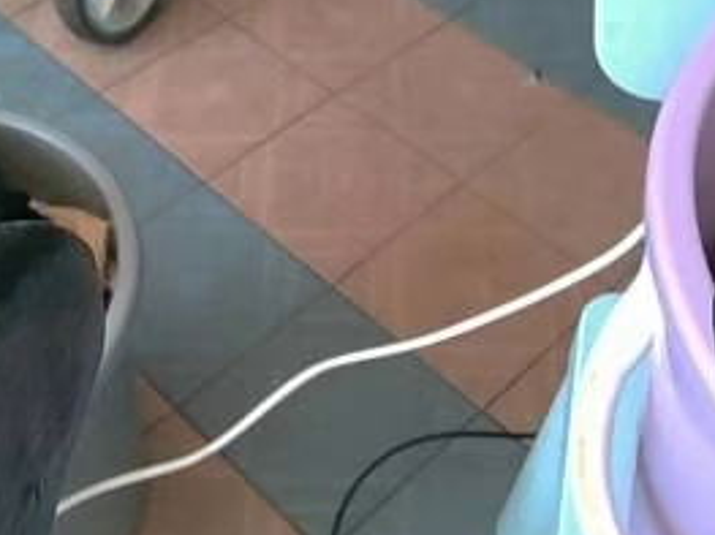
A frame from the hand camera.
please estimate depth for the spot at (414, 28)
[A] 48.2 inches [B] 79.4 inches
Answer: [A]
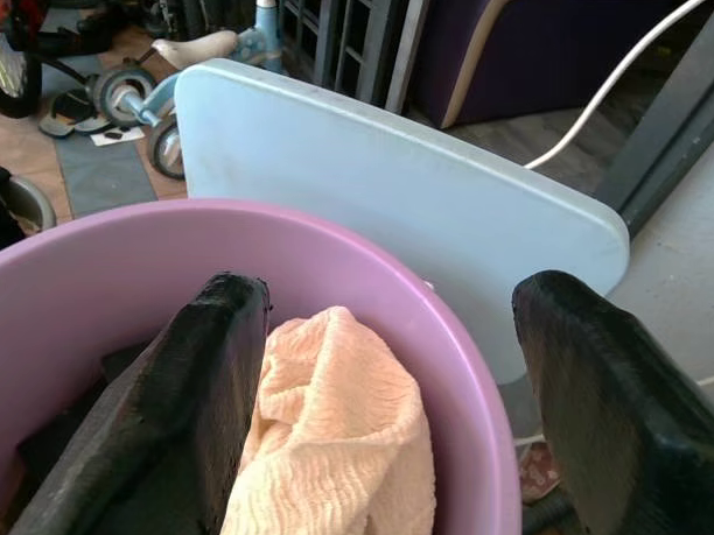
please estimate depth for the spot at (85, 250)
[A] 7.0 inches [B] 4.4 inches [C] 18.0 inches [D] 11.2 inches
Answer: [D]
